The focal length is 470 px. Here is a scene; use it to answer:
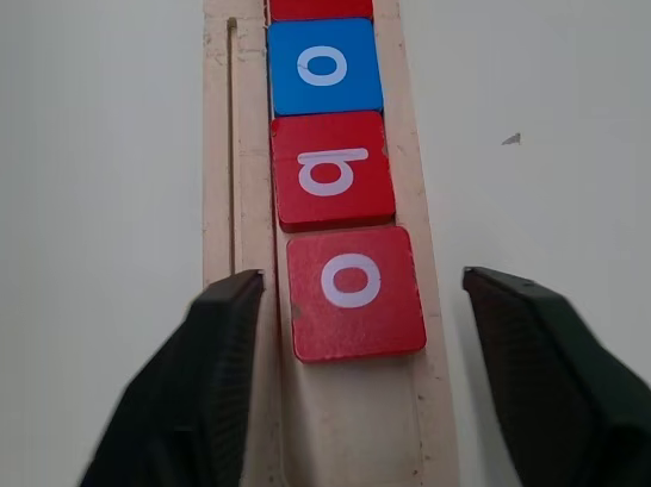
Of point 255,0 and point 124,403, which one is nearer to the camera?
point 124,403

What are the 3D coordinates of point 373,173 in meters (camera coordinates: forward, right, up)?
(0.118, 0.012, 0.018)

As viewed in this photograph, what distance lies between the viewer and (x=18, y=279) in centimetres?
12.8

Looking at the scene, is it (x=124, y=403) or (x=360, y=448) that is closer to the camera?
(x=124, y=403)

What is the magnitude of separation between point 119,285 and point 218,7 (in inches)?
3.37

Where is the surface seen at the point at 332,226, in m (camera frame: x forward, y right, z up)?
(0.116, 0.002, 0.004)

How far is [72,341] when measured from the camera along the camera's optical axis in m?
0.124

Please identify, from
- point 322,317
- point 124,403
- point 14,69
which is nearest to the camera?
point 124,403

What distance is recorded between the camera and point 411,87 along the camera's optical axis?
0.137 meters

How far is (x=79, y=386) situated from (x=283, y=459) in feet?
0.189

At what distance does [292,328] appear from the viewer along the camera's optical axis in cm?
10.3

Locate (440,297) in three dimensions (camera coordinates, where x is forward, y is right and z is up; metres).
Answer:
(0.122, 0.029, -0.014)

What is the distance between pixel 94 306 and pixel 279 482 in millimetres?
67

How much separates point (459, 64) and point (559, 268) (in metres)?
0.067

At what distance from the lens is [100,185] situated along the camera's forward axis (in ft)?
0.438

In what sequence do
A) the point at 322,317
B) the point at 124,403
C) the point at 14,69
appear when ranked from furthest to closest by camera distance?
1. the point at 14,69
2. the point at 322,317
3. the point at 124,403

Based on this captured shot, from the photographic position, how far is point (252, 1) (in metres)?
0.138

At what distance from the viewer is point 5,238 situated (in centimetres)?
13.1

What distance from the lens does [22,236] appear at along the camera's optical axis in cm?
13.1

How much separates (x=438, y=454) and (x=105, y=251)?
10.0cm

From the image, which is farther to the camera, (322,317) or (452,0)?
(452,0)

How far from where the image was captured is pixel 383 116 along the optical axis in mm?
131

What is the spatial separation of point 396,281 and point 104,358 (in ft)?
0.257
